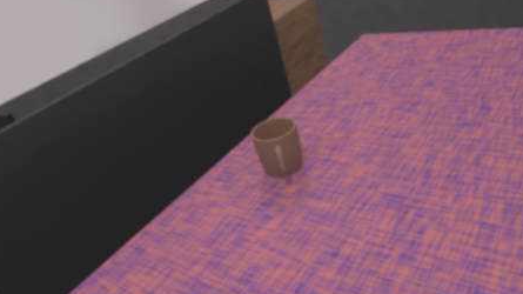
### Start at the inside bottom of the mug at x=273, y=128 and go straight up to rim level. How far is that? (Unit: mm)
77

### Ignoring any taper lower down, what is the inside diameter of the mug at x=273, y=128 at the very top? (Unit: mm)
76

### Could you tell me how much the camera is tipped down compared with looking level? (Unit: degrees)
29

